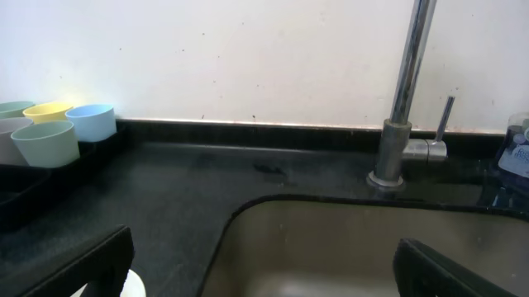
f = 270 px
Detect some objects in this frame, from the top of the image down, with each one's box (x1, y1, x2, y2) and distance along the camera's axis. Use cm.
metal faucet: [368, 0, 455, 190]; 37.6 cm
yellow cup: [23, 102, 73, 124]; 50.6 cm
blue cup: [65, 104, 117, 142]; 46.3 cm
clear soap bottle: [496, 112, 529, 184]; 39.7 cm
gray cup: [11, 120, 79, 167]; 38.5 cm
black tray: [0, 127, 126, 231]; 33.4 cm
sink basin: [201, 200, 529, 297]; 42.3 cm

